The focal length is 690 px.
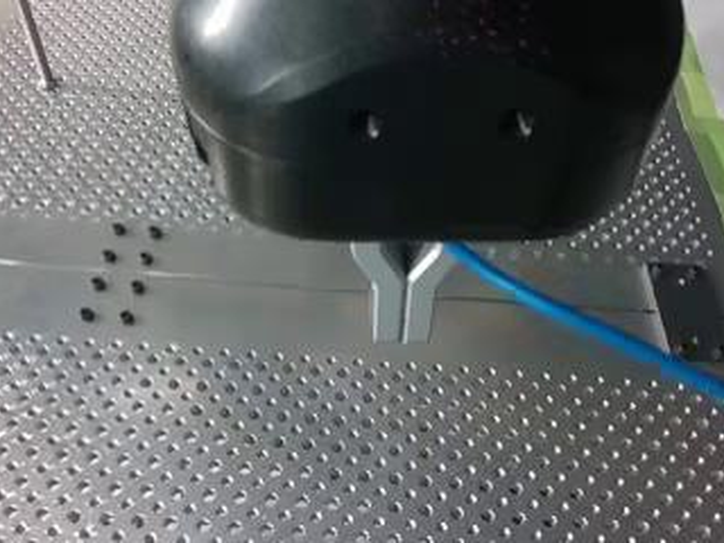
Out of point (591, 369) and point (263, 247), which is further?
point (263, 247)

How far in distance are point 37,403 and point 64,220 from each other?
0.584 feet

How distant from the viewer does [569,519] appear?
0.44 metres

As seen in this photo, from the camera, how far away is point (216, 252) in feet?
1.88

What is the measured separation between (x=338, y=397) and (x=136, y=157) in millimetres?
314

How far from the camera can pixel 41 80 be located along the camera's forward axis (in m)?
0.71

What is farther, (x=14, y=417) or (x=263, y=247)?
(x=263, y=247)

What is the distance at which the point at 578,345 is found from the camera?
53.5cm

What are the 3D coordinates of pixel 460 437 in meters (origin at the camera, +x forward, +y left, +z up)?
(0.475, -0.068, -0.116)

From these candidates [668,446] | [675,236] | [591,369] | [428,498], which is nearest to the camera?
[428,498]

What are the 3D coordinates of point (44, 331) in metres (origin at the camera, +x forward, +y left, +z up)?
(0.511, 0.237, -0.045)

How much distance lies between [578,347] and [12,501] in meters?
0.41

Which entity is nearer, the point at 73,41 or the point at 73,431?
the point at 73,431

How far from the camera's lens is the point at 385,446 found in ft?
1.53

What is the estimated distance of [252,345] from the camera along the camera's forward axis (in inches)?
20.25

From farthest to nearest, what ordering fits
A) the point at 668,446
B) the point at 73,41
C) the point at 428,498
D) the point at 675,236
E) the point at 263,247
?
the point at 73,41 → the point at 675,236 → the point at 263,247 → the point at 668,446 → the point at 428,498

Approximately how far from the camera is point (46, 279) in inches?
21.36

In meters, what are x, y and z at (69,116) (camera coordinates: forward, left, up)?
(0.675, 0.286, 0.151)

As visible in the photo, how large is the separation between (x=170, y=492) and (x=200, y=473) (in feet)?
0.07

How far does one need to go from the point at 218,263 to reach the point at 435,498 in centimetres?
25.7

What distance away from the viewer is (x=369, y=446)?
468 millimetres

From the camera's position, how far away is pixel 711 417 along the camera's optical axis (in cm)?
49.9

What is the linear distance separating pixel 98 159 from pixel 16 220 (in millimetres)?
95
